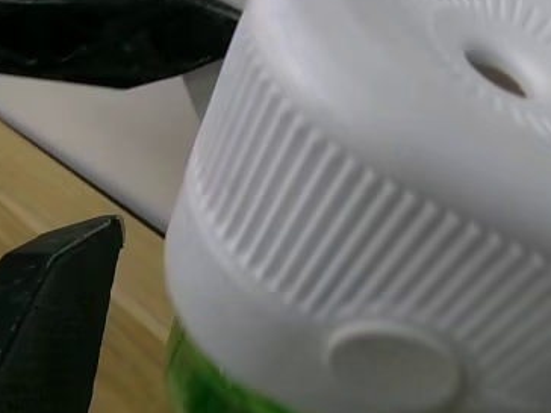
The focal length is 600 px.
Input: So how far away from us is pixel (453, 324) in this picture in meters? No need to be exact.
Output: 0.07 m
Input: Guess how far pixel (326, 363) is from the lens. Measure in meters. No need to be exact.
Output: 0.07 m
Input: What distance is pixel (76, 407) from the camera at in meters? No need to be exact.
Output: 0.08 m
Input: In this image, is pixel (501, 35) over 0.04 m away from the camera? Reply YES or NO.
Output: YES
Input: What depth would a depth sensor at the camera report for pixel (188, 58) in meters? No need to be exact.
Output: 0.11 m
